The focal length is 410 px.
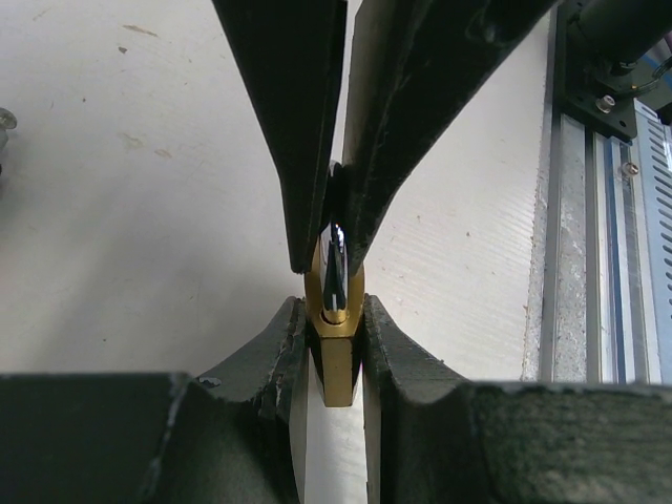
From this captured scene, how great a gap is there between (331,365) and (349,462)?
53 millimetres

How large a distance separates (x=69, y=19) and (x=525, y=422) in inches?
9.55

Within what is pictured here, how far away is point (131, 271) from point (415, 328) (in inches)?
4.63

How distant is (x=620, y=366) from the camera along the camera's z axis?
0.711 feet

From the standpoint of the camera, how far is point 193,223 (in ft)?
0.551

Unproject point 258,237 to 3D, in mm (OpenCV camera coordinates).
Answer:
(-33, -8, 175)

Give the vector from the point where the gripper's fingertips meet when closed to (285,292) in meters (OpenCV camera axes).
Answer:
(-0.021, -0.003, 0.019)

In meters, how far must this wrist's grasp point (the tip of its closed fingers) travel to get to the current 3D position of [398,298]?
0.046

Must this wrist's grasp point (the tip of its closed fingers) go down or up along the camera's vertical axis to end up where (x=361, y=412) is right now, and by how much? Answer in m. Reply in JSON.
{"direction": "down", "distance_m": 0.042}

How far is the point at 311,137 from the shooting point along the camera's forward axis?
0.232ft

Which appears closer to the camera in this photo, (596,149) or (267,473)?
(267,473)

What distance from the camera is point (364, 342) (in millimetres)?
110

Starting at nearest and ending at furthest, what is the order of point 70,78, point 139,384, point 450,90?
point 139,384
point 450,90
point 70,78

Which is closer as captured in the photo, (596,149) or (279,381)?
(279,381)

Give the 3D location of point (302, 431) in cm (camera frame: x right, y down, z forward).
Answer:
(-0.9, 4.7, 11.1)

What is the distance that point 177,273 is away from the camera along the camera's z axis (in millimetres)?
157

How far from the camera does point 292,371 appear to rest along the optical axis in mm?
84

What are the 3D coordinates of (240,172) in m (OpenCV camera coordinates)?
(-0.043, -0.038, 0.185)

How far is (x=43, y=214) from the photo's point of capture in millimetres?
150

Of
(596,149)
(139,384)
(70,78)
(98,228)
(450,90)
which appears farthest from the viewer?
(596,149)

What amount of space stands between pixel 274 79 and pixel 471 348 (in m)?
0.161

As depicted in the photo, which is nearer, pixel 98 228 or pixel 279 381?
pixel 279 381

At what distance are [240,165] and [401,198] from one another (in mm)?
81

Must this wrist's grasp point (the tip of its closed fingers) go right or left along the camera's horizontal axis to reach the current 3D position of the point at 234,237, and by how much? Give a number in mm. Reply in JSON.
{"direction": "left", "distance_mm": 42}

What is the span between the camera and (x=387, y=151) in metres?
0.072

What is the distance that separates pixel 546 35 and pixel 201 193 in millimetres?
326

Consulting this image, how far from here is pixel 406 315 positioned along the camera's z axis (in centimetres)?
18.3
